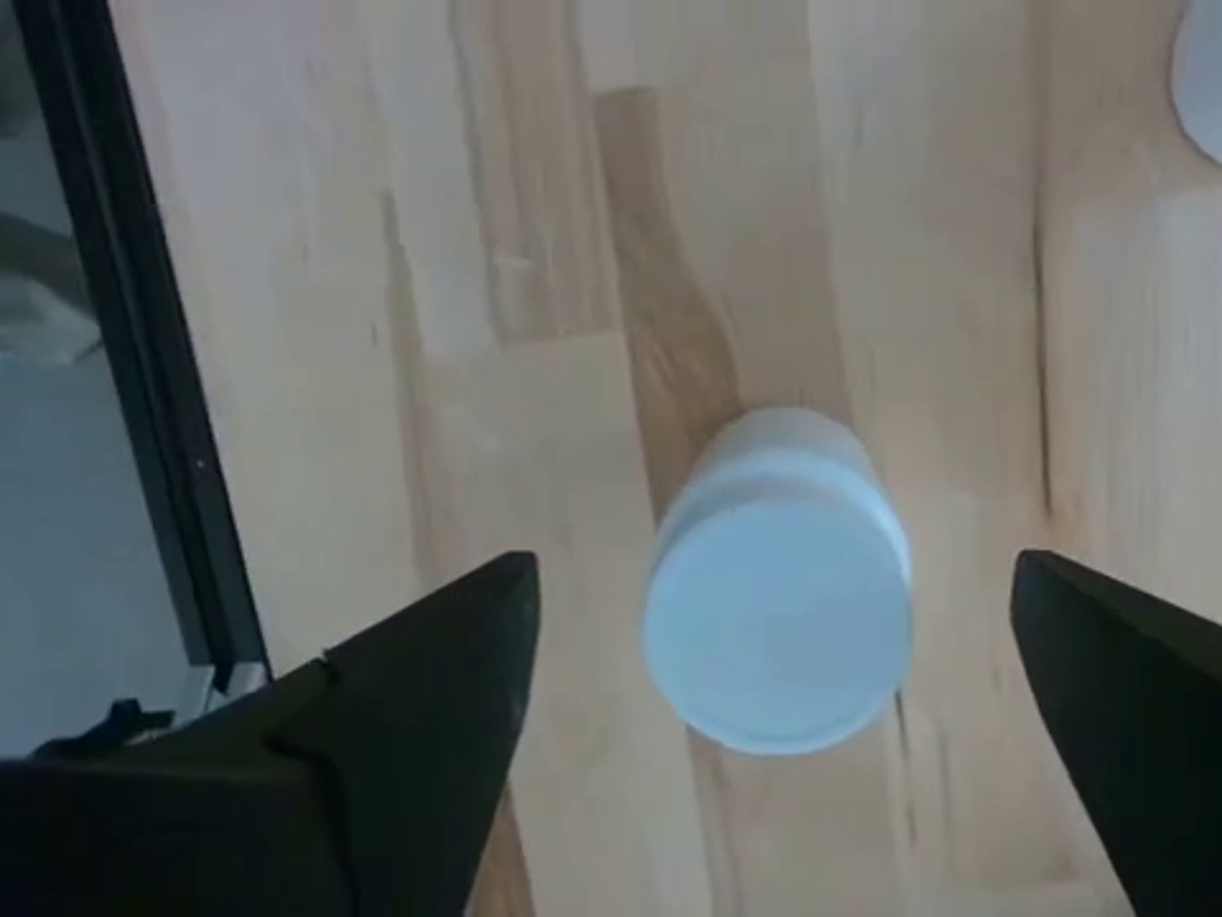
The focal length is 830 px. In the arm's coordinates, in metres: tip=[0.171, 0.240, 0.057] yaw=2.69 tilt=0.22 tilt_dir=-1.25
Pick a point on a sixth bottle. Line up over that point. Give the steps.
Sixth bottle: at (777, 615)
Spot straight below the gripper: (798, 600)
Gap right in the image: about -0.003 m
Gap up in the image: about 0.001 m
Image right, in the arm's axes = (cos(yaw), sin(yaw)) = (cos(2.69), sin(2.69)) = (-0.900, 0.436)
Image up, in the arm's axes = (-sin(yaw), cos(yaw)) = (-0.436, -0.900)
Move = gap right * image right + gap up * image up = -0.003 * (-0.900, 0.436) + 0.001 * (-0.436, -0.900) = (0.002, -0.002) m
New position = tip + move = (0.171, 0.240) + (0.002, -0.002) = (0.173, 0.238) m
Length of the move = sqrt(0.002^2 + (-0.002)^2) = 0.003 m
Already lined up (within 0.02 m)? 0.003 < 0.02, so yes
